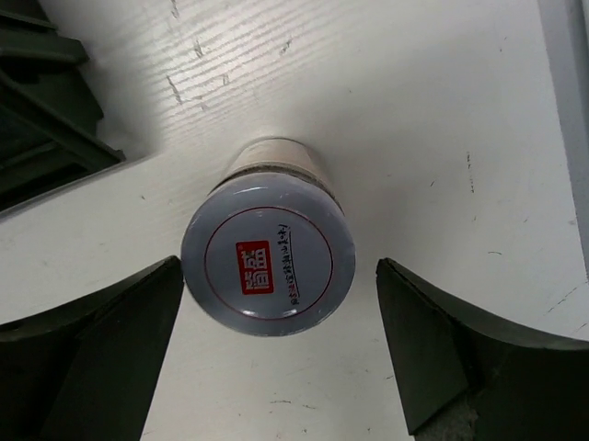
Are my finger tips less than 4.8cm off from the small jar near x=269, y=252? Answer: yes
